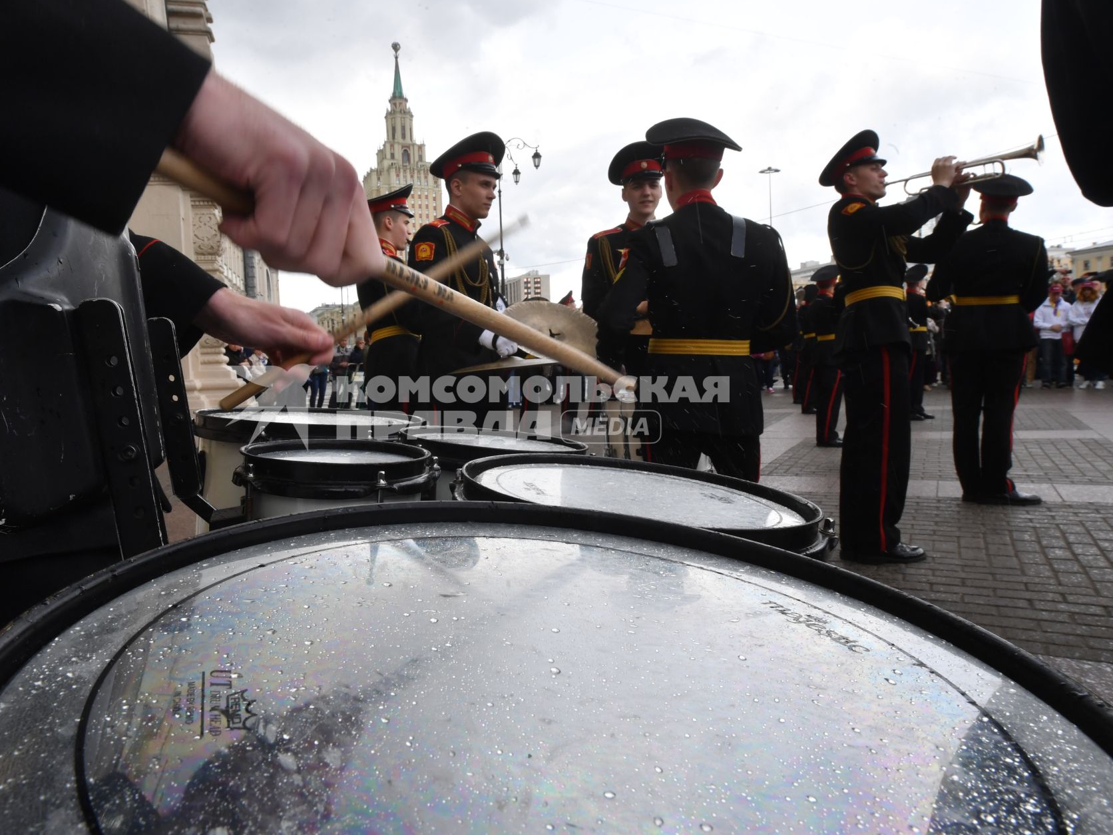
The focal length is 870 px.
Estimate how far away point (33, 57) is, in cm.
91.9
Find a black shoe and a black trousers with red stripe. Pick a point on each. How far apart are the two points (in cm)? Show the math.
Black shoe: pixel (889, 555), depth ≈ 362.1 cm
Black trousers with red stripe: pixel (874, 449), depth ≈ 364.2 cm
Gap across the image ≈ 44.1 cm
Depth gap = 364.2 − 362.1 = 2.1 cm
Distance = √(gap across the image² + depth gap²) = √(44.1² + 2.1²) = 44.1 cm
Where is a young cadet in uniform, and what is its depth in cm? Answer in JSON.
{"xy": [878, 334], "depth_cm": 361.5}
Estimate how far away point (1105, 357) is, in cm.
190.3
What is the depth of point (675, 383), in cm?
318.8
